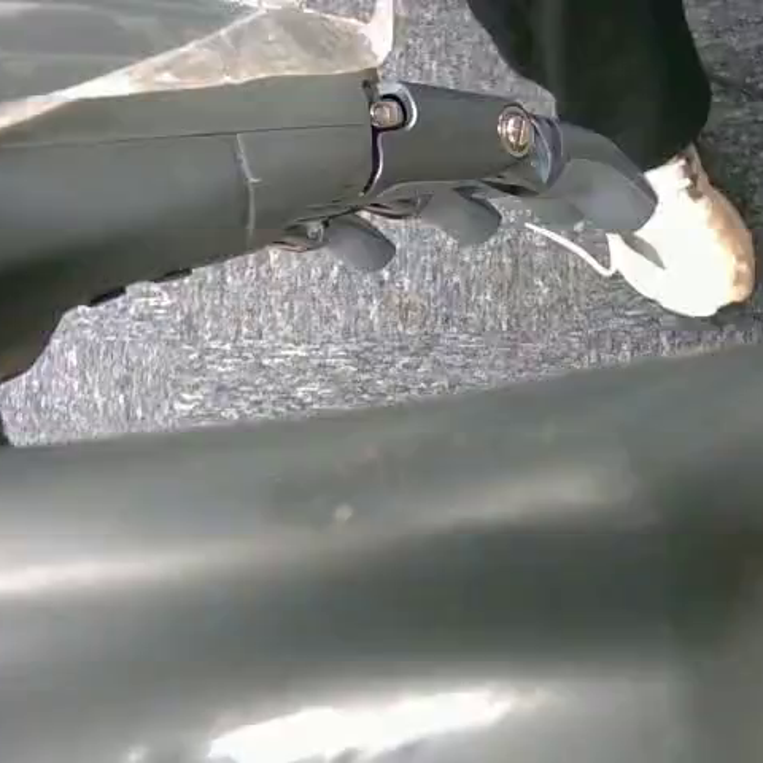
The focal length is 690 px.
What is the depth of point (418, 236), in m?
0.745
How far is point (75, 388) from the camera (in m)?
0.903
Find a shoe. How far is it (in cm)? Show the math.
Position in the image: (682, 258)
Endpoints: (630, 281), (735, 209)
Size in pixels = sqrt((735 - 630)**2 + (281 - 209)**2) = 127 px
Actual size ~ 10.6 cm
Distance from the camera = focal length * actual size / size in pixels = 690 * 10.6 / 127 = 57.6 cm
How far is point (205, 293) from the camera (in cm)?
83.7
